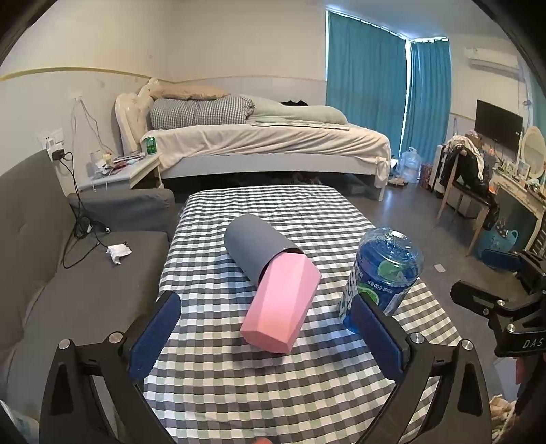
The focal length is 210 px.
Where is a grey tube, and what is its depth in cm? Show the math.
Location: (253, 242)
Opposite edges: (236, 263), (275, 230)
Span in the image = sqrt((275 - 236)^2 + (263 - 230)^2) = 51 px
True span: about 6.6 cm
Distance = focal length * true span / span in the image = 210 * 6.6 / 51 = 27.2 cm
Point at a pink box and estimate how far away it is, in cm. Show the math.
Location: (281, 302)
Opposite edges: (256, 290), (307, 312)
Span in the image = sqrt((307 - 256)^2 + (312 - 290)^2) = 56 px
True span: about 5.5 cm
Distance = focal length * true span / span in the image = 210 * 5.5 / 56 = 20.6 cm
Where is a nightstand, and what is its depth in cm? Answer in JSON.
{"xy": [141, 175], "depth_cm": 99.3}
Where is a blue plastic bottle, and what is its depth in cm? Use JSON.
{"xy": [387, 265], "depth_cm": 16.0}
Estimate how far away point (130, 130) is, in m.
1.17
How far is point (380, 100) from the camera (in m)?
2.49
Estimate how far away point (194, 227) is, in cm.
38.5
